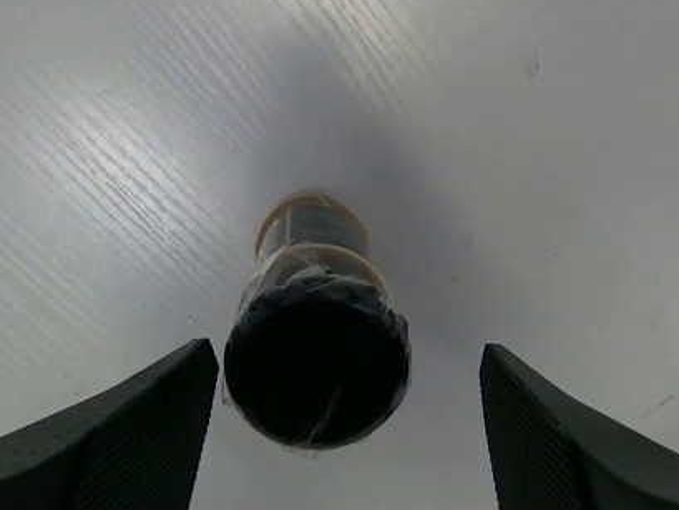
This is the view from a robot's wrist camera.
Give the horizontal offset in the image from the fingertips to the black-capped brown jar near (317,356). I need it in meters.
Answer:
left: 0.005 m
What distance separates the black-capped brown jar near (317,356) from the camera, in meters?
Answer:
0.136 m
